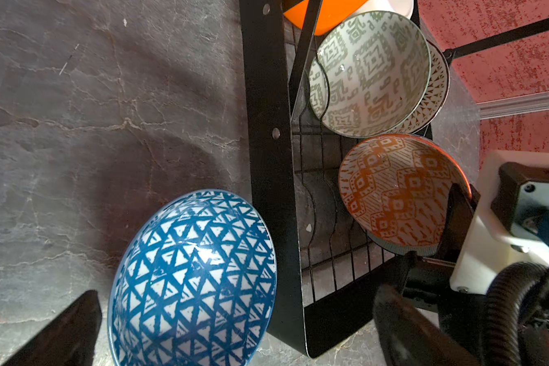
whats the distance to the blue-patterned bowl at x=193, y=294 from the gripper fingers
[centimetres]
Approx. 13.6 cm.
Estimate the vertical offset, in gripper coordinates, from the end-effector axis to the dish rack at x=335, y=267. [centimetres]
Down 17.3 cm.
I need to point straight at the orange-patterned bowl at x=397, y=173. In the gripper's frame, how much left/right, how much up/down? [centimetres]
Right 16.8 cm / down 6.4 cm.
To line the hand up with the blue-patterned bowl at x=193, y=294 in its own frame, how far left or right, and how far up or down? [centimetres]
Left 3.2 cm / down 10.4 cm.
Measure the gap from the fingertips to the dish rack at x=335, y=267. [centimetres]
Approx. 26.5 cm.
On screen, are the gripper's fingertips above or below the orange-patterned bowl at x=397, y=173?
Below.
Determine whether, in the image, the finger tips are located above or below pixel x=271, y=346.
Above.
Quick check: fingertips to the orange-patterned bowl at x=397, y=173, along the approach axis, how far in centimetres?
Approx. 17.9 cm.
